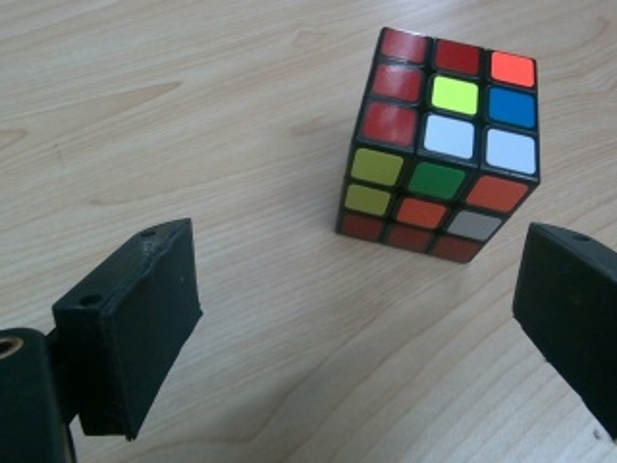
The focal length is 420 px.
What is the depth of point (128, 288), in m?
0.07
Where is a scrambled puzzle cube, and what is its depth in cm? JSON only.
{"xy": [442, 178], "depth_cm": 12.7}
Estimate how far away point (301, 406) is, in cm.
13.9
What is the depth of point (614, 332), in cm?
7.1
